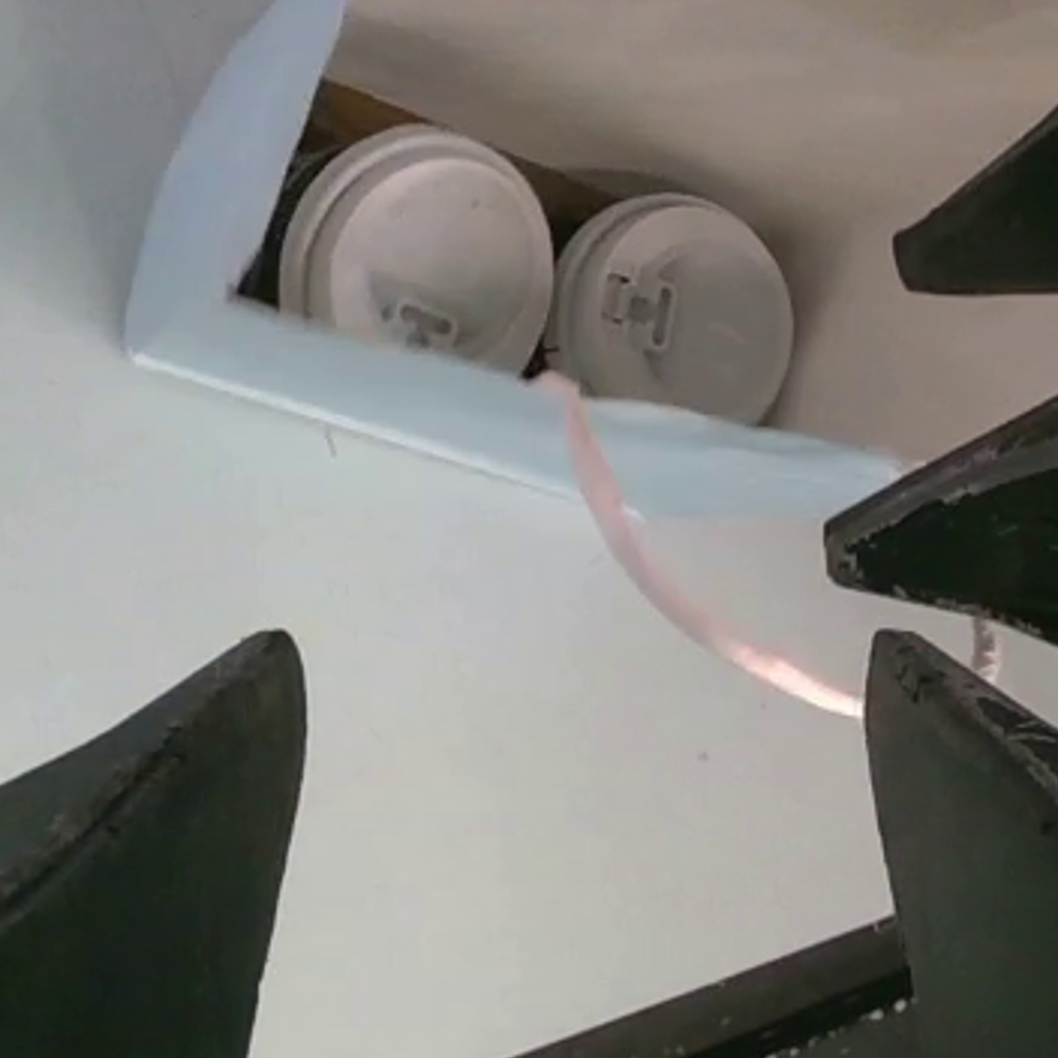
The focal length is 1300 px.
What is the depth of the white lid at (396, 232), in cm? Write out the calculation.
Physical size: about 8.4 cm
Opposite edges: (297, 210), (552, 267)
Size in pixels = sqrt((552 - 297)^2 + (267 - 210)^2) = 261 px
Depth = focal length * physical size / size in pixels = 1300 * 8.4 / 261 = 41.8 cm
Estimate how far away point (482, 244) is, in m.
0.42
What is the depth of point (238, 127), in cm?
34.2
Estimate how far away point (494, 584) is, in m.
0.51
